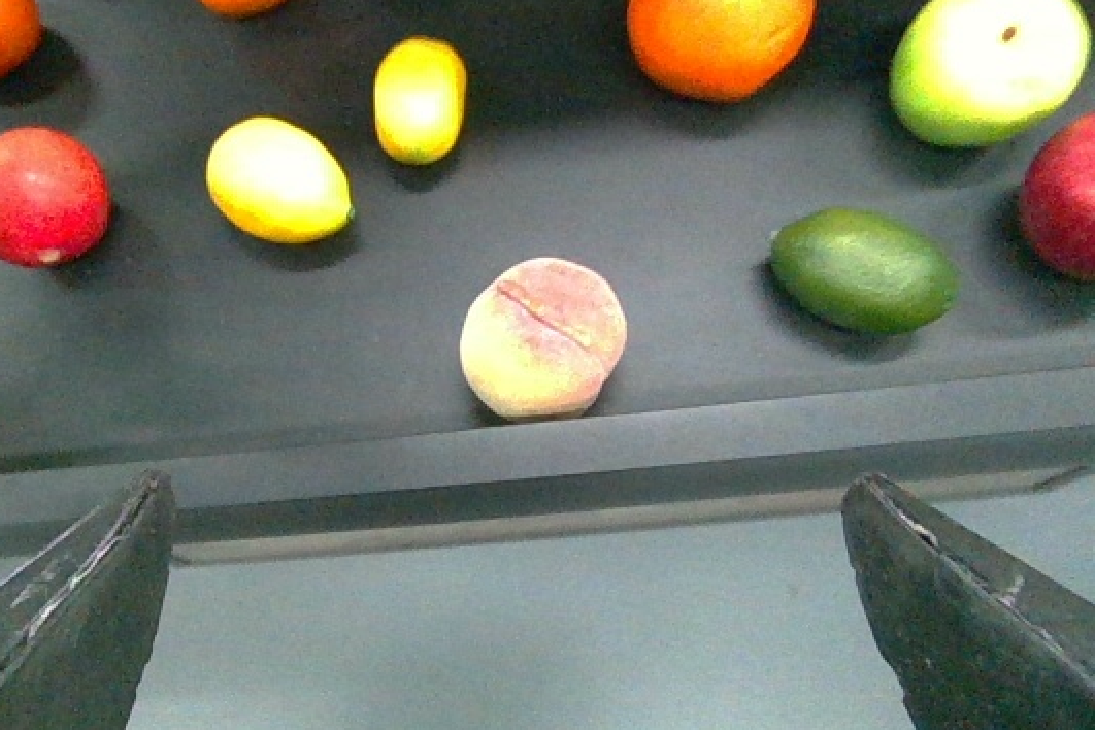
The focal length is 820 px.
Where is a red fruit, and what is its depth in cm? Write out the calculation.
Pixel: (36, 194)
Opposite edges: (37, 126), (37, 267)
Size in pixels = 267 - 126 = 141 px
Actual size ~ 8.2 cm
Depth = focal length * actual size / size in pixels = 820 * 8.2 / 141 = 47.7 cm
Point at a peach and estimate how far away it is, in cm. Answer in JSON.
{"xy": [543, 341], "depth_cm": 38.9}
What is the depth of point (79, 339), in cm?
49.5
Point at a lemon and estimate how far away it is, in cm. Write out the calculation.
Pixel: (281, 180)
Opposite edges: (225, 131), (330, 236)
Size in pixels = sqrt((330 - 225)**2 + (236 - 131)**2) = 148 px
Actual size ~ 8.3 cm
Depth = focal length * actual size / size in pixels = 820 * 8.3 / 148 = 46.0 cm
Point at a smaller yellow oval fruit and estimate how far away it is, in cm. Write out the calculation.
Pixel: (419, 100)
Opposite edges: (419, 38), (419, 166)
Size in pixels = 166 - 38 = 128 px
Actual size ~ 7.6 cm
Depth = focal length * actual size / size in pixels = 820 * 7.6 / 128 = 48.7 cm
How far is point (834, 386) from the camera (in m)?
0.416
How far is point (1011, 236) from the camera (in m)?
0.429
